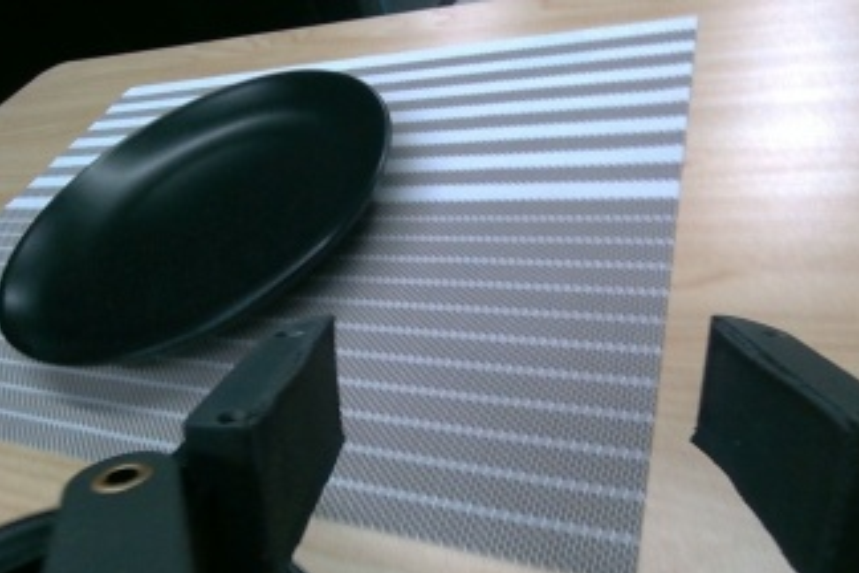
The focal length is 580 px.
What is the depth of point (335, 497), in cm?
19.4
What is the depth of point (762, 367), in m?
0.085
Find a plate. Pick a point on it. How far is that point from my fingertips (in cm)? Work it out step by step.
Where the fingertips would meet: pixel (519, 351), depth ≈ 11.2 cm
Plate: pixel (210, 208), depth ≈ 31.7 cm
Forward = object depth − fingertip depth = 31.7 − 11.2 = 20.5 cm
Right of the fingertips ≈ -15.4 cm
Down from the fingertips ≈ -6.7 cm
Distance = √(forward² + right² + down²) = √(20.5² + (-15.4)² + (-6.7)²) = 26.5 cm
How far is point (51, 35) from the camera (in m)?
1.169
